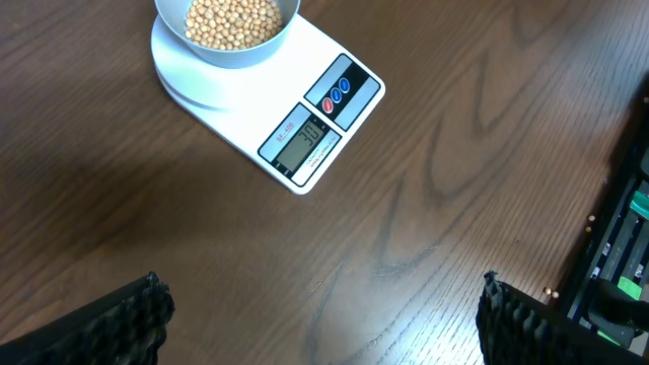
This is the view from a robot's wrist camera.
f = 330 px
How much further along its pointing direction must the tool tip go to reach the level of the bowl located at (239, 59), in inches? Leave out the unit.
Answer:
8.8
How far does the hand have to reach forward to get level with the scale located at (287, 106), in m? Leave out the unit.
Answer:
0.251
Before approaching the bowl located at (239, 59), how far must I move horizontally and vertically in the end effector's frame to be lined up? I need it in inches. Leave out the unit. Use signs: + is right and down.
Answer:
-2.9, -1.7
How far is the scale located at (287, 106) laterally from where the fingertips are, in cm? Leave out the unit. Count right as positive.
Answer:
-3.8
